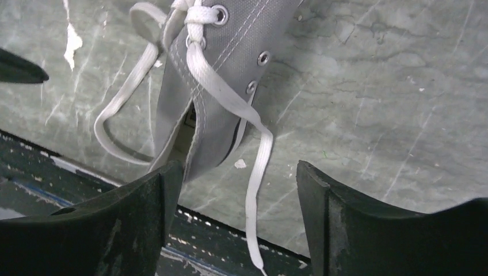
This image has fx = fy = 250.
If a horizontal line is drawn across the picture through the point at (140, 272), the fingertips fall above it.
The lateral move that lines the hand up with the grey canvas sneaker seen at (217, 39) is 9 mm to the left.
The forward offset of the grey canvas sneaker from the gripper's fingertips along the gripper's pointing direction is 29 mm.
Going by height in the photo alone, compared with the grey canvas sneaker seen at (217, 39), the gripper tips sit lower.
